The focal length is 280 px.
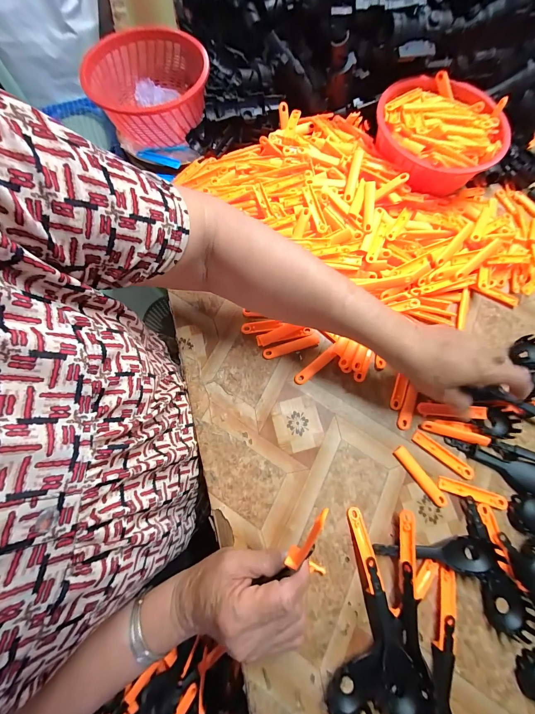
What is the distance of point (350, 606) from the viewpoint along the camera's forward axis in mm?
290

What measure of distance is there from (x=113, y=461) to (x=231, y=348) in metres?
0.193

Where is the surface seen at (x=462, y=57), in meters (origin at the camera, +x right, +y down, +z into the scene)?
(0.276, -0.422, 0.396)

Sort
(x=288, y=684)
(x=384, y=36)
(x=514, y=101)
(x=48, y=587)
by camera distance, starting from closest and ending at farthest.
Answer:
(x=48, y=587)
(x=288, y=684)
(x=384, y=36)
(x=514, y=101)

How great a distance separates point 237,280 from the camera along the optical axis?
10.94 inches

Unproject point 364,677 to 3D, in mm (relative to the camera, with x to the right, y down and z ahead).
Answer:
(92, 305, 267)

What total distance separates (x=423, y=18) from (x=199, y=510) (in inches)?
29.40

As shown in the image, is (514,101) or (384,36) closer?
(384,36)

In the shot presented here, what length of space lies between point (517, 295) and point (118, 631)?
63.0 centimetres

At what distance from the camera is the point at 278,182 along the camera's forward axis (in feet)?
1.366

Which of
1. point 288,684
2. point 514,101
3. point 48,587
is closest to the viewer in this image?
point 48,587

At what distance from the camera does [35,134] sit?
0.154 metres

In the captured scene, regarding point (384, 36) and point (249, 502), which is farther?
point (384, 36)

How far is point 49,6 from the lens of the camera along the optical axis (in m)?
0.754

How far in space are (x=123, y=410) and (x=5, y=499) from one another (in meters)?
0.088

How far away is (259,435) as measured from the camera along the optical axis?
340 mm

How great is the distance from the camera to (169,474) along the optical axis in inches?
11.58

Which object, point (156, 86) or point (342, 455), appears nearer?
point (342, 455)

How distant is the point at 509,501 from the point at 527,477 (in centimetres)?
3.5

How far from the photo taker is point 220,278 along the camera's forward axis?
0.928ft

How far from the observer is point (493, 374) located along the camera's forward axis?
0.934 feet

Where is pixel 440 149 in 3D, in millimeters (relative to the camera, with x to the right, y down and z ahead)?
(233, -278, 377)

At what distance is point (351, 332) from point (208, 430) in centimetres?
20.1
